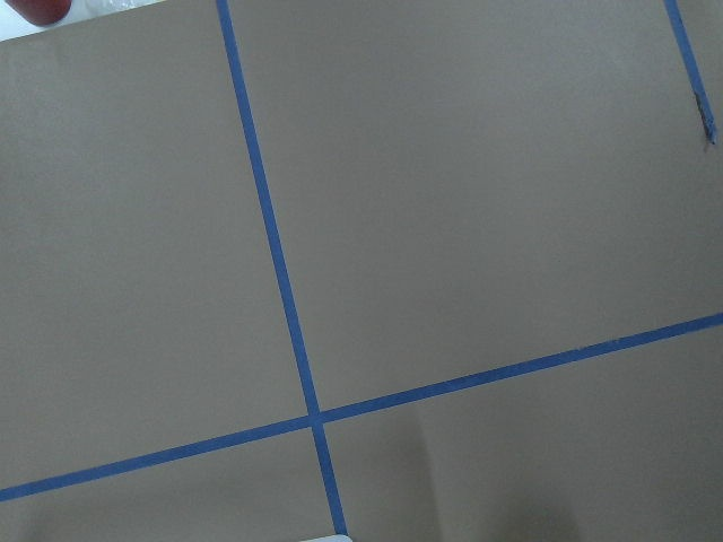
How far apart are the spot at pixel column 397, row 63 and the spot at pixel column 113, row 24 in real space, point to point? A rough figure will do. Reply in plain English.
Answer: Estimated: 26 centimetres.
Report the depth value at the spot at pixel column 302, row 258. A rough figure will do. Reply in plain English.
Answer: Close to 46 centimetres.
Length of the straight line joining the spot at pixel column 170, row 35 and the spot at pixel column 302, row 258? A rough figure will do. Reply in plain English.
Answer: Straight line: 24 centimetres.
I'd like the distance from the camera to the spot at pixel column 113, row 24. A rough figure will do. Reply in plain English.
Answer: It's about 48 centimetres away.
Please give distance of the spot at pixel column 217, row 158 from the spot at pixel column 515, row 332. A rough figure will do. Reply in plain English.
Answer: Straight line: 31 centimetres.
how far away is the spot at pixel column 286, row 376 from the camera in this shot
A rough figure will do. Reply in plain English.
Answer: Somewhere near 45 centimetres.
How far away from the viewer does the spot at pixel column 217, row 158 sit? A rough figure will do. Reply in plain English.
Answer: Estimated at 47 centimetres.
